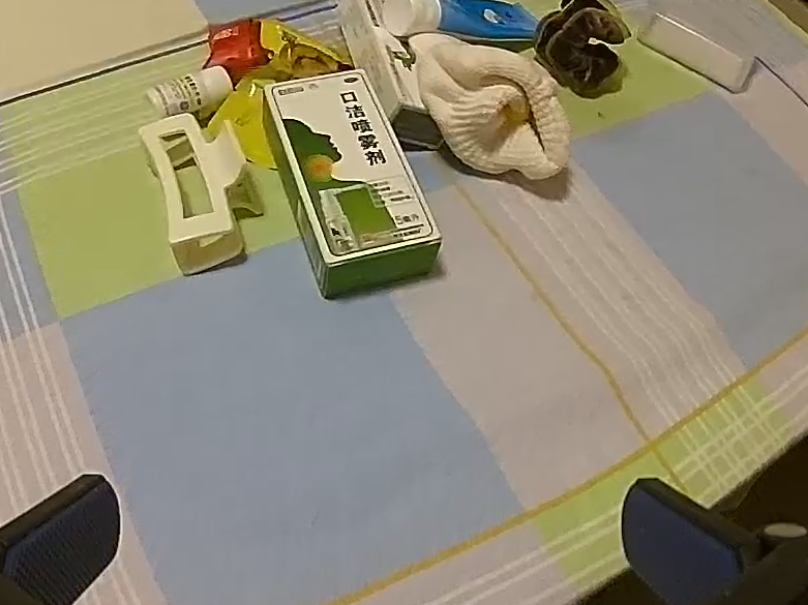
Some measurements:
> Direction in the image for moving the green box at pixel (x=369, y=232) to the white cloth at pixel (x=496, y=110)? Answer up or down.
Up
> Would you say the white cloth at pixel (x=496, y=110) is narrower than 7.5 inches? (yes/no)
Yes
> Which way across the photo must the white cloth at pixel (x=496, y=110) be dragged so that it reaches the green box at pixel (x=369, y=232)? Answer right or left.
Left
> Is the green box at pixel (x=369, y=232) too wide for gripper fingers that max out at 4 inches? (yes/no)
No
